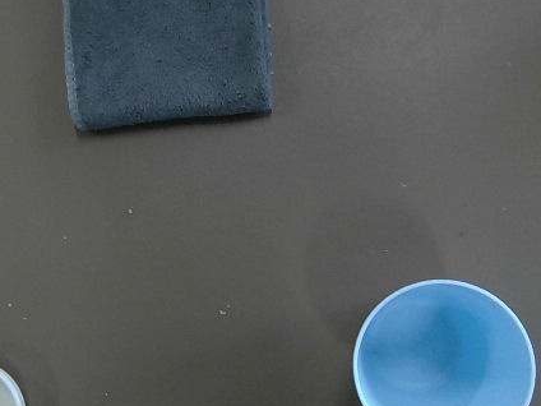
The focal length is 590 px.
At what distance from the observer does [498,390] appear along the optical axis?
0.276m

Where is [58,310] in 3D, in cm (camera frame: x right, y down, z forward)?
(-13.2, 6.7, 36.0)

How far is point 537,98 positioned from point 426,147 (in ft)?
0.224

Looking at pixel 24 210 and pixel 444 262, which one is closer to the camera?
pixel 444 262

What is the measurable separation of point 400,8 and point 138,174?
18.7cm

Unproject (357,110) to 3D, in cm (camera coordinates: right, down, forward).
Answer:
(5.2, -5.5, 35.7)

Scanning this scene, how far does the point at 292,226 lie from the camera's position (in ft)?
1.156

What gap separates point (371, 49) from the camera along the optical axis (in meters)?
0.360

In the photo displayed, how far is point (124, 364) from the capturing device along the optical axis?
1.155 ft

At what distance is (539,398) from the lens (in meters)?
0.327

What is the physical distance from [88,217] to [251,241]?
10.4cm

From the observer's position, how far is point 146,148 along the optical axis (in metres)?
0.367

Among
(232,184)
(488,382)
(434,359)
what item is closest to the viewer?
(488,382)

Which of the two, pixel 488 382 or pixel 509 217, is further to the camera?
pixel 509 217

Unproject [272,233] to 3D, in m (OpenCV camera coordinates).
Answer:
(0.001, 0.018, 0.353)

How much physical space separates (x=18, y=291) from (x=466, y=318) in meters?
0.267

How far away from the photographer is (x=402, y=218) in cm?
34.7

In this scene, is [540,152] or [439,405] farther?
[540,152]

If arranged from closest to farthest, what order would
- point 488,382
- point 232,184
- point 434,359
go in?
point 488,382 → point 434,359 → point 232,184

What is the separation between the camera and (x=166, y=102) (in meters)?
0.355

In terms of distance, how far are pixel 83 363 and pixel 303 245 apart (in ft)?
0.500

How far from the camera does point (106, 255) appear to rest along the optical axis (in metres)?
0.361

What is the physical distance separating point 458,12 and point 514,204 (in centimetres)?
11.8
